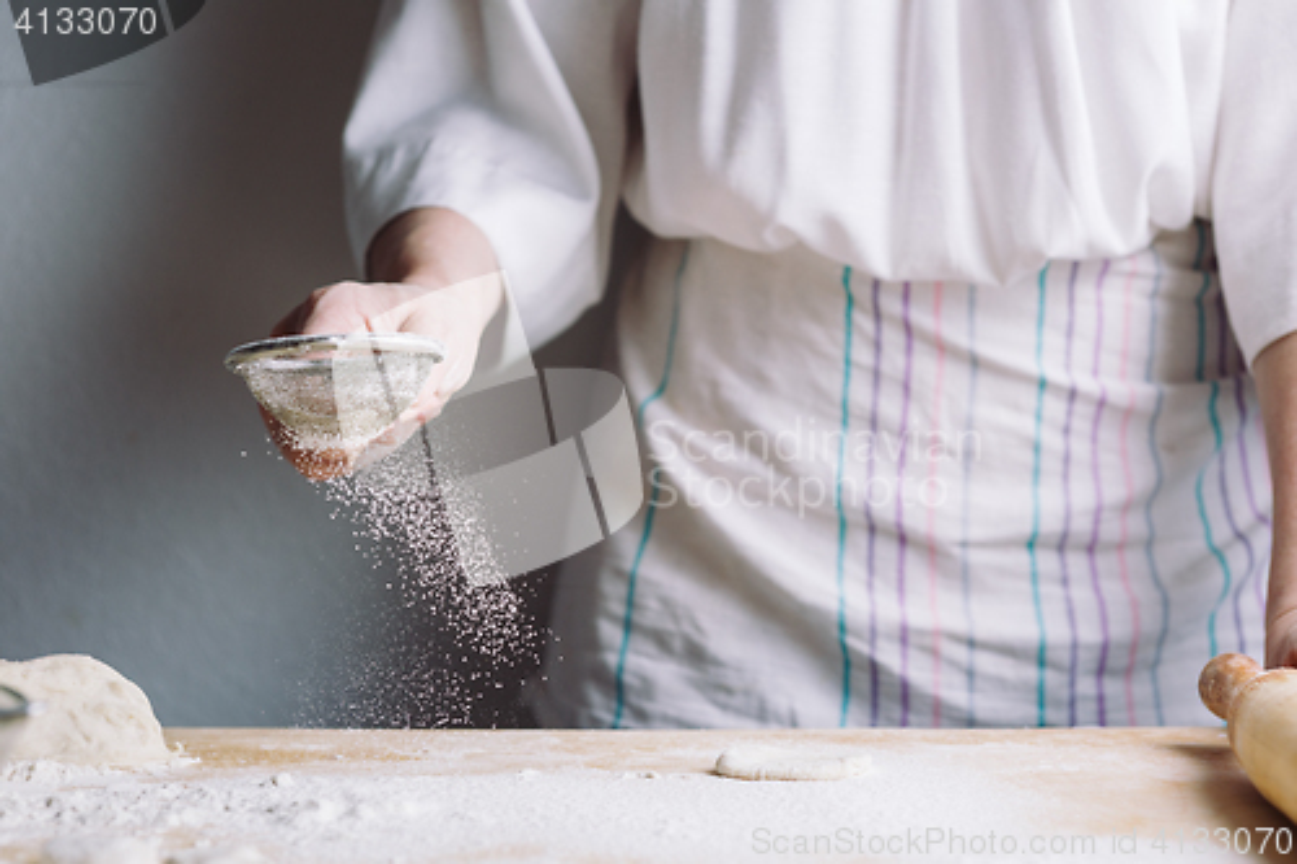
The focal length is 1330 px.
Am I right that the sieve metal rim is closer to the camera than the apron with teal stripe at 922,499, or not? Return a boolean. true
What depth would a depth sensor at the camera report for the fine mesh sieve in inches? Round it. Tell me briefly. Its depth is about 24 inches.
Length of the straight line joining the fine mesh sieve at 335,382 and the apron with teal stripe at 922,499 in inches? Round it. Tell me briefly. It comes to 15 inches.
